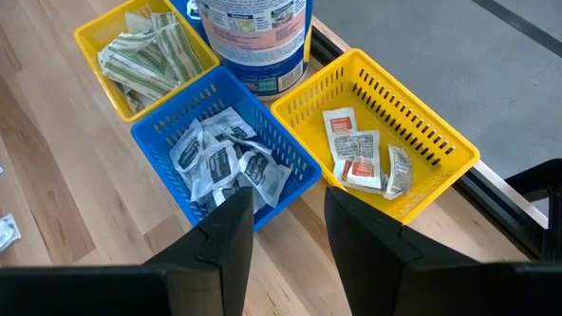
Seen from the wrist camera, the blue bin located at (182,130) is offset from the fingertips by 9.8 cm left.
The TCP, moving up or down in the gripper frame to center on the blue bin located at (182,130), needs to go 4.6 cm down.
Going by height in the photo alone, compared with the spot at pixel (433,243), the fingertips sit higher.
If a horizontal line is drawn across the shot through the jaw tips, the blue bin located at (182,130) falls above it.
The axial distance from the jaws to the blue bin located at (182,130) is 21.9 cm.
